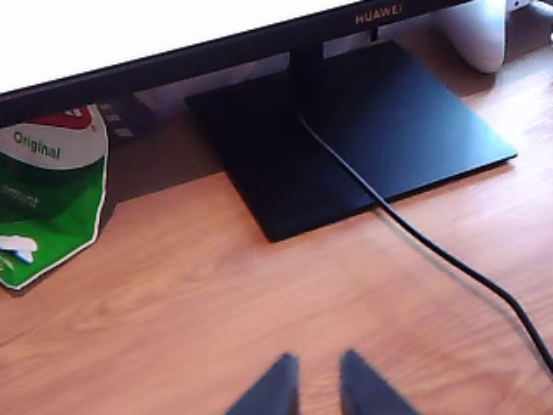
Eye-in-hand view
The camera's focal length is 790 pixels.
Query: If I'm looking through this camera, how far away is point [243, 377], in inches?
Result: Depth: 16.3 inches.
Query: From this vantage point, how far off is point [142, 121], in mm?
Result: Somewhere near 609 millimeters.
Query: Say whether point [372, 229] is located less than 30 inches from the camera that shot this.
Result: yep
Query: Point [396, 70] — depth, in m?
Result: Roughly 0.631 meters.
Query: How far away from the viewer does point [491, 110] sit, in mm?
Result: 590 millimeters, roughly.
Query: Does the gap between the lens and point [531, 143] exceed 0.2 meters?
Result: yep
